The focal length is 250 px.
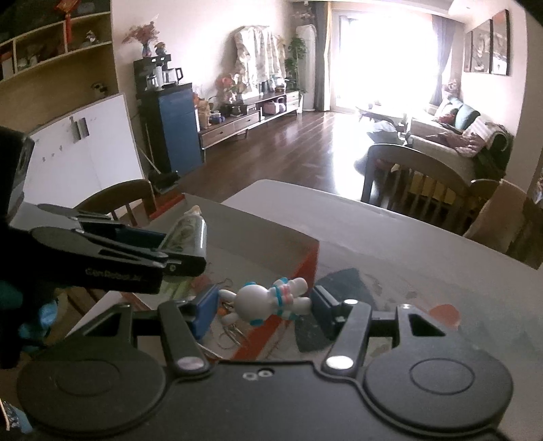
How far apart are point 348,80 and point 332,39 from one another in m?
0.884

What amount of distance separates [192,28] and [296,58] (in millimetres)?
2174

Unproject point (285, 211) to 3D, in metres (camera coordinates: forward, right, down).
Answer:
(0.592, 0.044, -0.052)

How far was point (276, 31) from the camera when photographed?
10.318 ft

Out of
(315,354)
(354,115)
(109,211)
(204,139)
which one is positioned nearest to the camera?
(315,354)

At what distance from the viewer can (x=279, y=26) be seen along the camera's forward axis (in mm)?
3139

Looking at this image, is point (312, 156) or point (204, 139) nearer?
point (204, 139)

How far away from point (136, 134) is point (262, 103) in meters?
2.015

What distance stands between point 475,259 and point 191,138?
2421mm

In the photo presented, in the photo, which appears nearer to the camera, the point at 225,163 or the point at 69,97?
the point at 69,97

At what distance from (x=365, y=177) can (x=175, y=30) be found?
246.9 centimetres

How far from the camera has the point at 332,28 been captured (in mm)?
3396

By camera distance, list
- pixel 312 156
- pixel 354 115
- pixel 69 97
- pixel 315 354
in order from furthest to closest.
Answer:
1. pixel 354 115
2. pixel 312 156
3. pixel 69 97
4. pixel 315 354

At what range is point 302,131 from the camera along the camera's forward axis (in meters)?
3.451

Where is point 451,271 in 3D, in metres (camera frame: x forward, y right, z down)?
(0.418, 0.385, 0.078)

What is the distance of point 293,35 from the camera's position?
3.515 metres

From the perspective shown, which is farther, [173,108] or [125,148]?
[173,108]

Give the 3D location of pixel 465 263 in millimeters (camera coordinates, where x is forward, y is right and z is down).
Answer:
(429, 441, 66)

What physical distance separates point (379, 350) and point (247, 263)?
0.902 ft

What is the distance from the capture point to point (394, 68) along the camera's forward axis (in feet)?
10.830

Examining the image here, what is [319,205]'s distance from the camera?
24.00 inches

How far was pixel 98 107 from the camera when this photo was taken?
4.464 feet

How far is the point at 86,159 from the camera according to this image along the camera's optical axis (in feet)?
4.709
